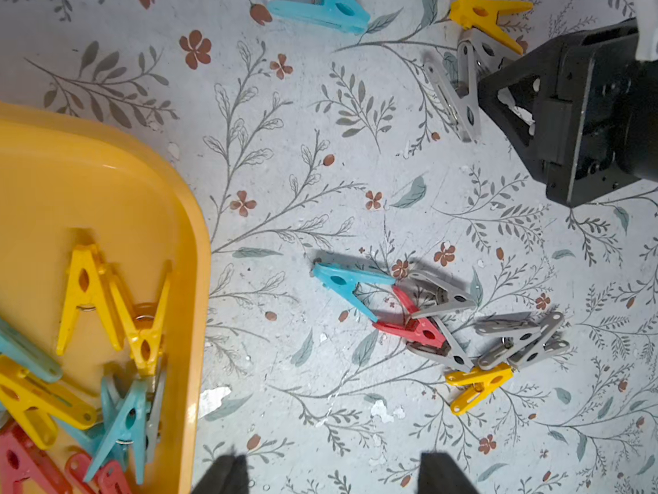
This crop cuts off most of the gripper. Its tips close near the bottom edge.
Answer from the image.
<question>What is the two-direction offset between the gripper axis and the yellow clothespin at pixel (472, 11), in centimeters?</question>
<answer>right by 8.1 centimeters, up by 10.5 centimeters</answer>
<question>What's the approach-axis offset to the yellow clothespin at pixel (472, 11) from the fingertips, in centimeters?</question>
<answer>21.7 centimeters</answer>
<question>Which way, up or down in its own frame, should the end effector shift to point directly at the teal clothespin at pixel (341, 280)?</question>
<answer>down</answer>
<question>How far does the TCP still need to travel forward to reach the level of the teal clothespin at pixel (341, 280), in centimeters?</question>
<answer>15.7 centimeters</answer>
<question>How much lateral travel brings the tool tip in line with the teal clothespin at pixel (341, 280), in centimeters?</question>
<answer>left by 0.1 centimeters</answer>
